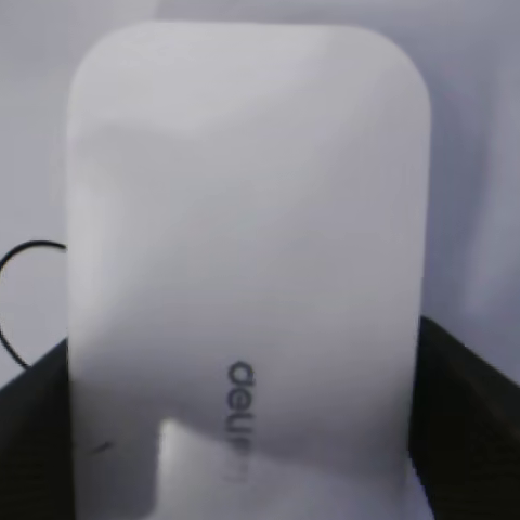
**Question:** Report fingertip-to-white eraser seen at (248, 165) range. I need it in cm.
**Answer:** 4.8 cm

